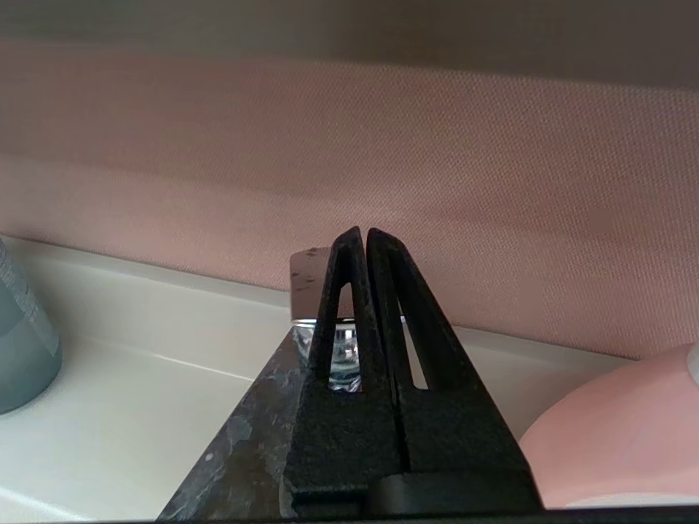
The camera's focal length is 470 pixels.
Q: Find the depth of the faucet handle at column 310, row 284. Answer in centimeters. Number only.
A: 17.4
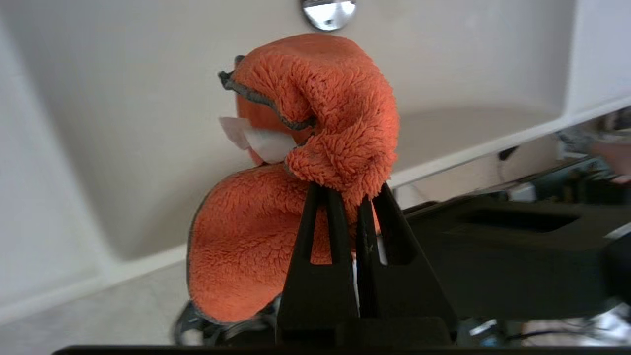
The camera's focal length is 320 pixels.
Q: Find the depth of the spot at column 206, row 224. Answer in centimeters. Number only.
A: 14.4
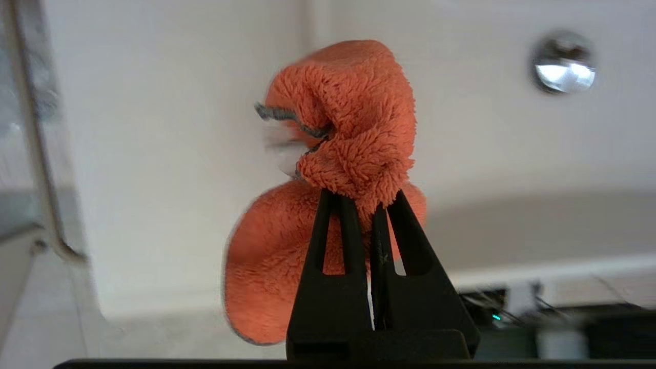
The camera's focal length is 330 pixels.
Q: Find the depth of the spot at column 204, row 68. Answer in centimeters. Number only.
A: 30.8
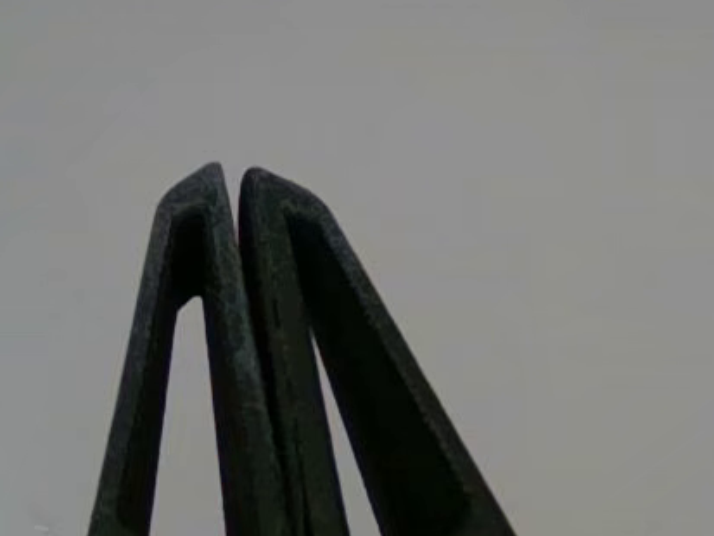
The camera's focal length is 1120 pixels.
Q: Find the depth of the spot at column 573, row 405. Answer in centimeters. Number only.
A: 29.7
